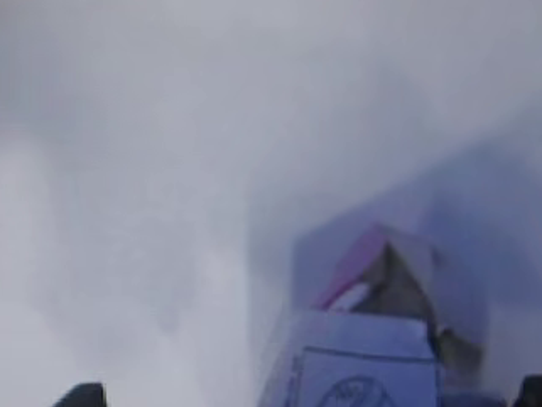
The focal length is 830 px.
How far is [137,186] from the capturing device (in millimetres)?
141

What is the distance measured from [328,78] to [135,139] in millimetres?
35

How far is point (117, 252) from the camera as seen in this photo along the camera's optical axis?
14.7 cm

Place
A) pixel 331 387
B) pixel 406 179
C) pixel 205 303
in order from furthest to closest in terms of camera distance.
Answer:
pixel 205 303 > pixel 406 179 > pixel 331 387

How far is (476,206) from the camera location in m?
0.120

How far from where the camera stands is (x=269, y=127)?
0.128 metres

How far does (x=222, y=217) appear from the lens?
0.137 meters

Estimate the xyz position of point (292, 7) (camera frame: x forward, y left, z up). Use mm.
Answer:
(121, -3, 28)

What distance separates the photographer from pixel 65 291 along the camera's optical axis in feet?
0.508

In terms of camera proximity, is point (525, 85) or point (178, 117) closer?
point (525, 85)

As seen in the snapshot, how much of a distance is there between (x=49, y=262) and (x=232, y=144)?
0.150 feet

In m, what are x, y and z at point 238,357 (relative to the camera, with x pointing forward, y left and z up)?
(0.145, 0.006, -0.027)

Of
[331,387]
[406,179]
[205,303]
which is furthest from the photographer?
[205,303]

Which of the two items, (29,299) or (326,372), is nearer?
(326,372)

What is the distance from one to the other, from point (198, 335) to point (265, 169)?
1.38 inches

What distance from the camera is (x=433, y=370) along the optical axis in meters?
0.096

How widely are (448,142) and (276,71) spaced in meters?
0.028

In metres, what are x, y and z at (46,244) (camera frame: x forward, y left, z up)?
(0.153, 0.041, -0.007)

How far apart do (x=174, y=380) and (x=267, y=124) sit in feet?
0.176

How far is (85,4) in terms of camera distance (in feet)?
0.437

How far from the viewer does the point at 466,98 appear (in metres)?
0.116

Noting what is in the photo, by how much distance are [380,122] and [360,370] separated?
3.9 cm

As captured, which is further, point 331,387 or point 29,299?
point 29,299
